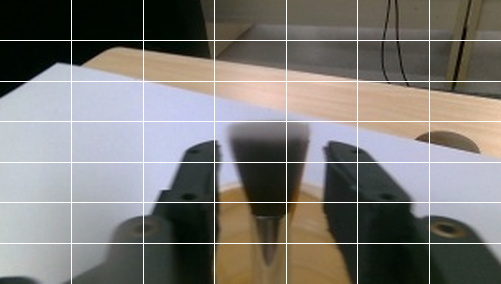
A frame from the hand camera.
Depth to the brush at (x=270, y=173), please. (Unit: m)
Around 0.09 m.

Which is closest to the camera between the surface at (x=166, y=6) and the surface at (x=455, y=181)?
I'd say the surface at (x=455, y=181).

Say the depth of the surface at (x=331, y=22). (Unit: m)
1.44 m from the camera.

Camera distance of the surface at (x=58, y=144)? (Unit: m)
Approximately 0.37 m.

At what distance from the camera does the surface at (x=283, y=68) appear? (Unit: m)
I'd estimate 1.73 m.

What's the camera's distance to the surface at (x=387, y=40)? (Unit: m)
I'd estimate 1.43 m.

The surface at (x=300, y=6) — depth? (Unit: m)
Close to 1.46 m.

